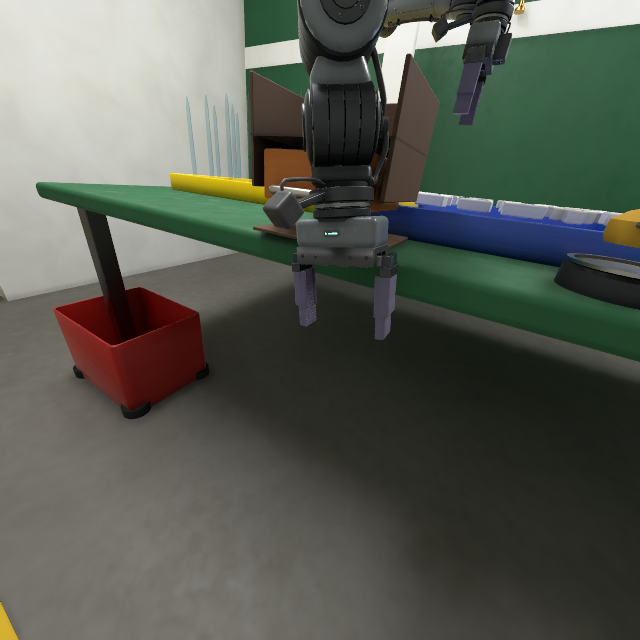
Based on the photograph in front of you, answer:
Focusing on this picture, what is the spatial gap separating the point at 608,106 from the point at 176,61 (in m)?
2.75

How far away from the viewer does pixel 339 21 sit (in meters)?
0.21

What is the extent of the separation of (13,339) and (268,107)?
1.70 m

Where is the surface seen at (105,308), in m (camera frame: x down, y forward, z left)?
(-0.049, 1.137, 0.910)

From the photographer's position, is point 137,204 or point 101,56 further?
point 101,56

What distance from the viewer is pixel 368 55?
0.24 metres

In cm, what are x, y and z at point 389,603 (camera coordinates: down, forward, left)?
(62.3, 59.0, -15.3)

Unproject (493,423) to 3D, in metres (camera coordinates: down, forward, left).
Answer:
(0.420, 1.089, -0.705)

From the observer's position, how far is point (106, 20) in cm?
159.4

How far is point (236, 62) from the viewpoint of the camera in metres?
2.35

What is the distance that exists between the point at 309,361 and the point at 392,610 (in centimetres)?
89.8

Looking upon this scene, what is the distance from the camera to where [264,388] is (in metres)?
1.15

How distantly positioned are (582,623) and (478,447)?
43.8cm

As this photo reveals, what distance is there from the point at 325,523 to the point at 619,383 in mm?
1741

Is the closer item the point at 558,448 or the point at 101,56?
the point at 558,448

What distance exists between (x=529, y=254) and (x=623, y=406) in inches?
57.29

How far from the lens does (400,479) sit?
84.4 cm

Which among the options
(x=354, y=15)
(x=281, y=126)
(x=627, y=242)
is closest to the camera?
(x=354, y=15)

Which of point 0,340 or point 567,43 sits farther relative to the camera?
point 567,43

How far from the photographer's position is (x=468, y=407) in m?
1.16

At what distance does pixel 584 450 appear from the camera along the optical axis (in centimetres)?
101.1

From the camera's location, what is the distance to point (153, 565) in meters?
0.61

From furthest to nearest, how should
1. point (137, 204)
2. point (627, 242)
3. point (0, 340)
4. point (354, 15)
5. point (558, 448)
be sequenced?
point (0, 340), point (558, 448), point (137, 204), point (627, 242), point (354, 15)
